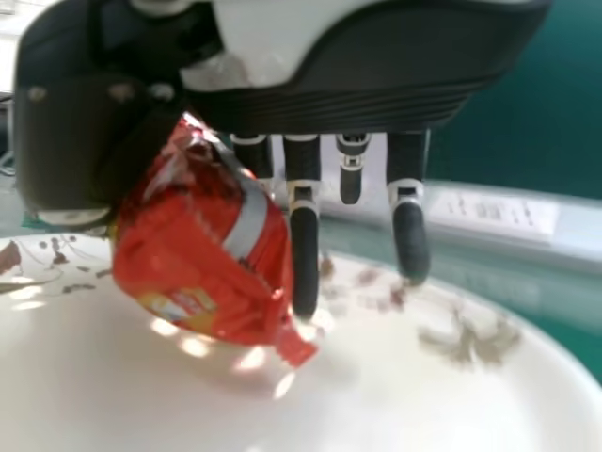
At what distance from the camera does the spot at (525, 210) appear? ~52.3 cm
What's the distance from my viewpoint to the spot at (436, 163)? ~66.6 cm
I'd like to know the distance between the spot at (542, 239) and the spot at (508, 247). ~5.4 cm
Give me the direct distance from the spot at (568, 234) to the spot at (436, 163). ~29.1 cm
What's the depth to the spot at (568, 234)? ~44.9 cm
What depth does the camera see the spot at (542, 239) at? ~46.0 cm
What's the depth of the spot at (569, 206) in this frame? ~49.5 cm
